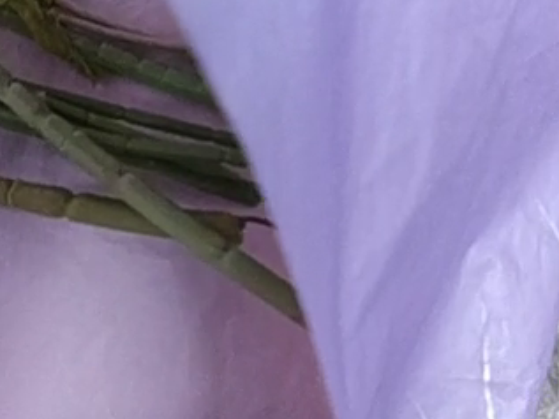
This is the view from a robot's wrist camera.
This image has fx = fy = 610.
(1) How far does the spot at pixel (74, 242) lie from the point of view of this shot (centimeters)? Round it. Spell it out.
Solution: twelve centimetres
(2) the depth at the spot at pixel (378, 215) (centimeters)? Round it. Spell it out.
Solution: ten centimetres
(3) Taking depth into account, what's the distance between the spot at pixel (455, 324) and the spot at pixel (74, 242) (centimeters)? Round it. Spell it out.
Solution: seven centimetres
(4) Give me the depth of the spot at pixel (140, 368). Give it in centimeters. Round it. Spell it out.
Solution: eleven centimetres
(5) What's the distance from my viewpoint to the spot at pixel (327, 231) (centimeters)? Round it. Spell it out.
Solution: ten centimetres
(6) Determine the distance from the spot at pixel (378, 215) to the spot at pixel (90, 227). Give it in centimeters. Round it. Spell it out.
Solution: six centimetres
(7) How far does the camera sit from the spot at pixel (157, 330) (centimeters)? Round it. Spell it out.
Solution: eleven centimetres
